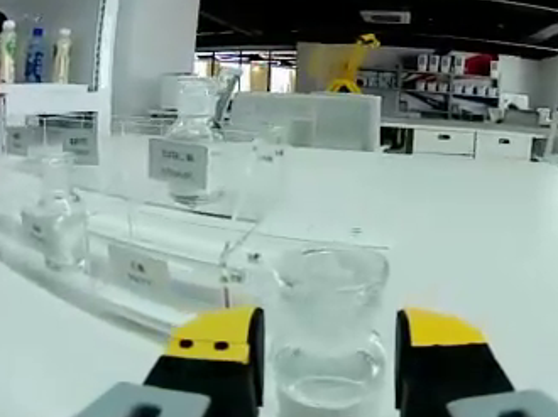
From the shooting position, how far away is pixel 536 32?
3.92 meters

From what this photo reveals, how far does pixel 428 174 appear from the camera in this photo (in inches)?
26.96

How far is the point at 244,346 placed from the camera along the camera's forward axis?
92mm

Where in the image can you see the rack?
[142,240]

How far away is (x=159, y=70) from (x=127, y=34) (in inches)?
18.75

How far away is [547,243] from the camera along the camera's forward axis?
1.044ft

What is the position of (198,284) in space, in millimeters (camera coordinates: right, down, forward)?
(-48, 46, 206)

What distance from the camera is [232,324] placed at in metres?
0.10

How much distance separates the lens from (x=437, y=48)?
480.4 cm

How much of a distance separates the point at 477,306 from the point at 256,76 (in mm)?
5797

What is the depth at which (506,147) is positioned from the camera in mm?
1886

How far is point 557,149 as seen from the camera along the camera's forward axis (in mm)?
1763

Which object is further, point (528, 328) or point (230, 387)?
point (528, 328)

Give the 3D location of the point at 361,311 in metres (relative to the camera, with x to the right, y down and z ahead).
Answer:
(0.024, 0.033, 0.107)

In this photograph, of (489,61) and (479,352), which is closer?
(479,352)

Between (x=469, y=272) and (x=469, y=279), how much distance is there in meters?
0.01

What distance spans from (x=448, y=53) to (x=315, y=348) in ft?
19.32

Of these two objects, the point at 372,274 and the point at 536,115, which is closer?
the point at 372,274
